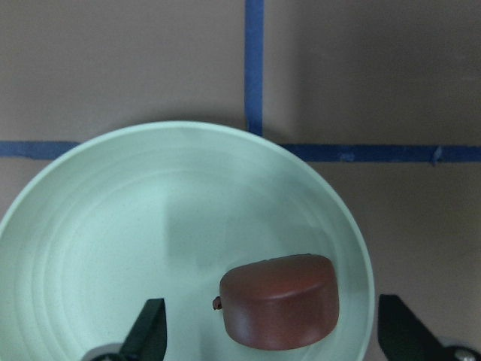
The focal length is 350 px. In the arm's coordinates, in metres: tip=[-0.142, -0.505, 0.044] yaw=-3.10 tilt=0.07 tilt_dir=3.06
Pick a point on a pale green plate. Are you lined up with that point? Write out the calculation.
Pale green plate: pixel (152, 208)
Spot straight below the gripper: (268, 304)
Offset right in the image ≈ -0.057 m
Offset up in the image ≈ 0.040 m
Image right, in the arm's axes = (cos(yaw), sin(yaw)) = (cos(-3.10), sin(-3.10)) = (-0.999, -0.042)
Image up, in the arm's axes = (-sin(yaw), cos(yaw)) = (0.042, -0.999)
Move = offset right × image right + offset up × image up = -0.057 × (-0.999, -0.042) + 0.040 × (0.042, -0.999) = (0.059, -0.038) m
Goal = tip + move = (-0.142, -0.505) + (0.059, -0.038) = (-0.083, -0.543) m
Distance to move = √(0.059² + (-0.038)²) = 0.070 m
Lined up (within 0.02 m)? 0.070 ≥ 0.02, so no
